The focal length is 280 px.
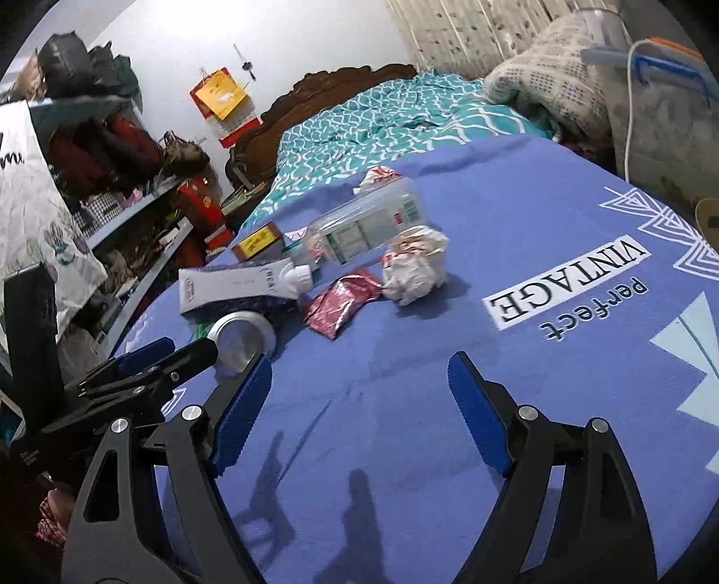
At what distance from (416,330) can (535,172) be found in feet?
0.966

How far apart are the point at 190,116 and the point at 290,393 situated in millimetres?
2407

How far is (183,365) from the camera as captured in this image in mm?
140

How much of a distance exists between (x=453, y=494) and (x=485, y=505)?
0.058 feet

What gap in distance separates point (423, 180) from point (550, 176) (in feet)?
0.706

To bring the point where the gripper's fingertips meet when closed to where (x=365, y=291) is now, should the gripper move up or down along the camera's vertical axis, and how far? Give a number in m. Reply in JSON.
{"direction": "up", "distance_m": 0.033}

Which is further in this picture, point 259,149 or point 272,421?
point 259,149

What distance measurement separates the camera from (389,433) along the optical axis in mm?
144

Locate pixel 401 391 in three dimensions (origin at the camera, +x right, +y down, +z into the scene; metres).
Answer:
(0.027, 0.064, 0.162)

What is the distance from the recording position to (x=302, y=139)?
5.484 ft

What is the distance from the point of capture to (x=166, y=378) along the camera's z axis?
0.413 feet

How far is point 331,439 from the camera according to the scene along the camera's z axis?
155mm

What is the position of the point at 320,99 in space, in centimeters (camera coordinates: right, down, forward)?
(-29.9, -145.7, 175.4)

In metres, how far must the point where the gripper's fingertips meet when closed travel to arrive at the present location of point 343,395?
0.062

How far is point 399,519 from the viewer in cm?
10.2

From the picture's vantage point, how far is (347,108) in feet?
5.540

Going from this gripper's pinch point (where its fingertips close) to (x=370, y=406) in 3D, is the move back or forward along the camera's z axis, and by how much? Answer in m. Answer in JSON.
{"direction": "forward", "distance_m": 0.034}

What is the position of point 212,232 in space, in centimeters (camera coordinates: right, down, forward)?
(-108.9, -41.7, 182.0)

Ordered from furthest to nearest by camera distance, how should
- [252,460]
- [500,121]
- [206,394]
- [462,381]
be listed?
[500,121], [206,394], [252,460], [462,381]

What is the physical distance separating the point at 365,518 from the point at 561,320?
165 millimetres

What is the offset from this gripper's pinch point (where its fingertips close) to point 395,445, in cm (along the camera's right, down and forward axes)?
(2.0, 5.2, 0.7)

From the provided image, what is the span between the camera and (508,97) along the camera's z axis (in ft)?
1.703

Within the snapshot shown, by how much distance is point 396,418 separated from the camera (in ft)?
0.490

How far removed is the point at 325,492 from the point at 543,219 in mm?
291

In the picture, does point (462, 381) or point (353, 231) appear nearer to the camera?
point (462, 381)

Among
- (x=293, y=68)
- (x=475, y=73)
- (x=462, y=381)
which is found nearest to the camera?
(x=462, y=381)

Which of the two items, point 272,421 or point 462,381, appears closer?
point 462,381
